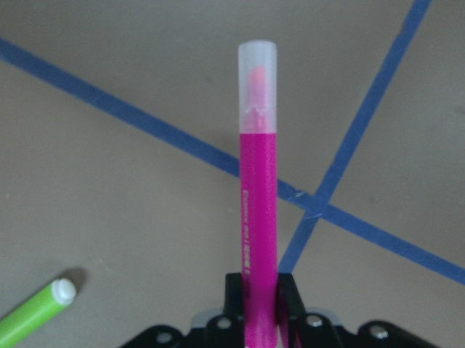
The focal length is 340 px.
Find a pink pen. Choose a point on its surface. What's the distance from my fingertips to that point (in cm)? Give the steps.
Where the fingertips would meet: at (259, 296), depth ≈ 16.0 cm
Pink pen: at (257, 54), depth ≈ 13.7 cm
Ahead = object depth − fingertip depth = 13.7 − 16.0 = -2.3 cm
Right of the fingertips ≈ -0.2 cm
Down from the fingertips ≈ -10.7 cm
Distance = √(ahead² + right² + down²) = √((-2.3)² + (-0.2)² + (-10.7)²) = 10.9 cm
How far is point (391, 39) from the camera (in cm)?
19.6
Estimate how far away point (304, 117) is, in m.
0.194
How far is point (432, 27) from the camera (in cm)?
19.8
